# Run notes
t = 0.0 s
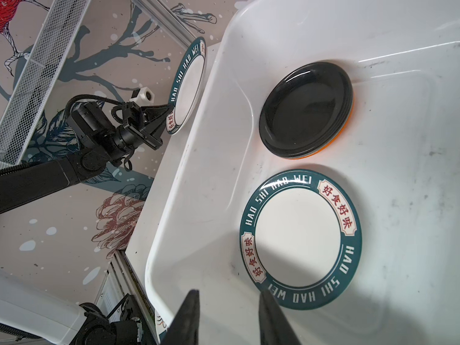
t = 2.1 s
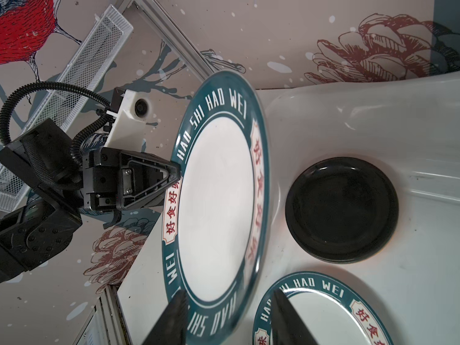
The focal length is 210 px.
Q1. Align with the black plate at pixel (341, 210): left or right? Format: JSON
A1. {"estimate": "right"}

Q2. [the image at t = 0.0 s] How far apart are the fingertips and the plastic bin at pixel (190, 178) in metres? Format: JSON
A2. {"estimate_m": 0.233}

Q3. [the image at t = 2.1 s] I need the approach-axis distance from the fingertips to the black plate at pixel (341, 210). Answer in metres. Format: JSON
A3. {"estimate_m": 0.192}

